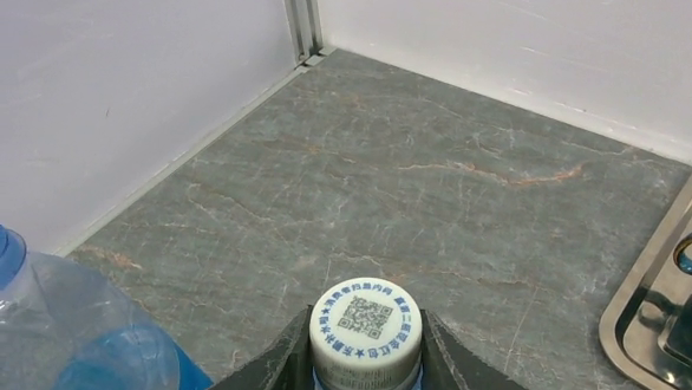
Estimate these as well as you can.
**Moving the white cap at <366, 323> horizontally to reach the blue cap at <17, 246>: right or left?
[A] left
[B] right**
A

**Considering only the image's vertical axis, to reach the bottle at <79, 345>, which way does the blue cap at <17, 246> need to move?
[A] up
[B] down**
B

**If the robot picked up the bottle, which horizontal direction would it need to carry it to reach the white cap at <366, 323>?
[A] right
[B] left**
A

**Should the white cap at <366, 323> go down or up in the frame in order to reach the blue cap at <17, 246>?
[A] up
[B] down**
A

